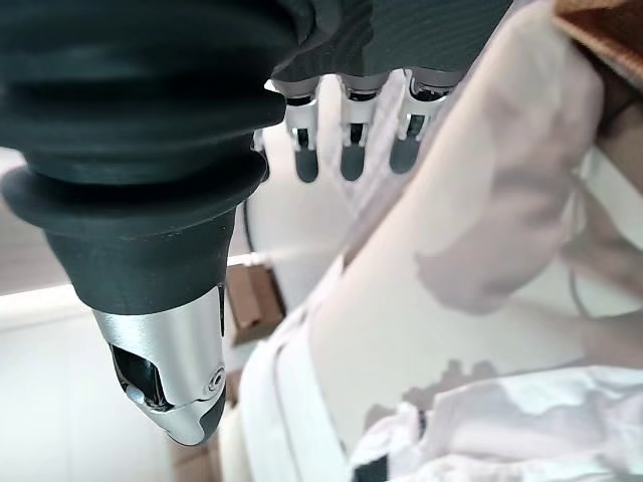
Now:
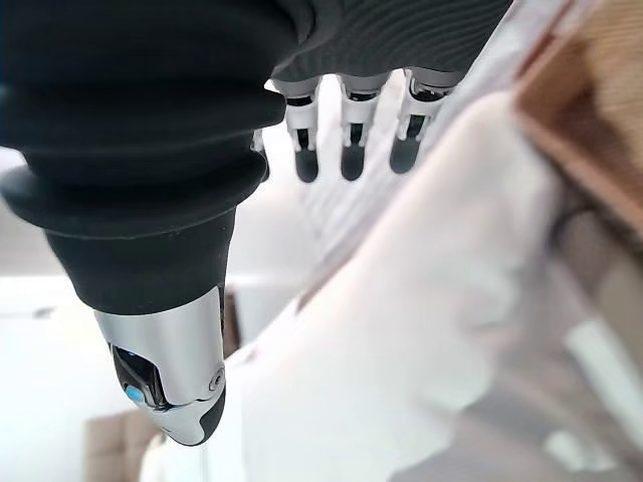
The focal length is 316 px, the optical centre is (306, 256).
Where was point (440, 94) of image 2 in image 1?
on the gripper
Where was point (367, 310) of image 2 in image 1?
[425, 247]
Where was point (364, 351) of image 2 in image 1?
[427, 288]
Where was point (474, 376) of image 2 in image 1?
[553, 291]
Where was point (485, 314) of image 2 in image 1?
[559, 227]
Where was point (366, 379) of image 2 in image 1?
[432, 313]
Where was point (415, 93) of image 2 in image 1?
on the gripper
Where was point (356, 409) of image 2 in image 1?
[426, 343]
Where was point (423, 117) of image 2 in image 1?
on the gripper
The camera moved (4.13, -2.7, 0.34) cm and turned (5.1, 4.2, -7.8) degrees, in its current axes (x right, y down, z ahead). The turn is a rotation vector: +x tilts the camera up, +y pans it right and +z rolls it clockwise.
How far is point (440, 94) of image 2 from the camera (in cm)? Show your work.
Match in image 1: it moves with the camera, so can't triangulate
Estimated depth ~ 13.1 cm
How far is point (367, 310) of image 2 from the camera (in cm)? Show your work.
Match in image 1: (425, 247)
Lens distortion: small
With the camera's turn undone = (425, 247) rotated by (-5.1, -4.2, 7.8) degrees = (398, 289)
Disparity in x = 398 - 367 = 31 px
Pixels from centre = 398 - 306 = 92 px
Depth = (focal length * move right - pixels from centre * move ahead) / disparity = (316 * 4.13 - 92 * 0.34) / 31 = (1305.08 - 31.28) / 31 = 1273.8 / 31 = 41.1 cm
